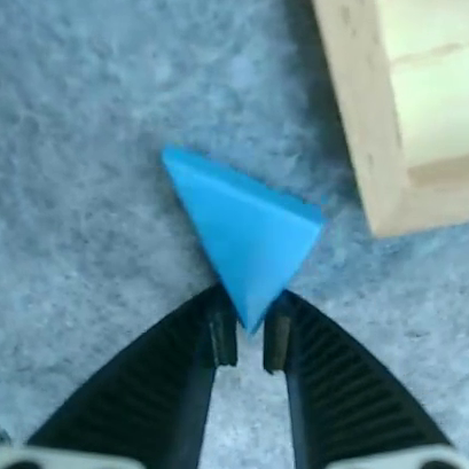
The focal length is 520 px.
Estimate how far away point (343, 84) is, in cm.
8.5
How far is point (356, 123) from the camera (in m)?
0.089
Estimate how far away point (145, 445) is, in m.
0.080
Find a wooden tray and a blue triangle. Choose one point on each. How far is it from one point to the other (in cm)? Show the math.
Wooden tray: pixel (358, 102), depth ≈ 8.7 cm
Blue triangle: pixel (243, 228), depth ≈ 10.0 cm
Gap across the image ≈ 3.0 cm
Depth gap = 10.0 - 8.7 = 1.3 cm
Total distance = √(gap across the image² + depth gap²) = √(3.0² + 1.3²) = 3.3 cm
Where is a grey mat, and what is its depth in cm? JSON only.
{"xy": [37, 102], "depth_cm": 10.1}
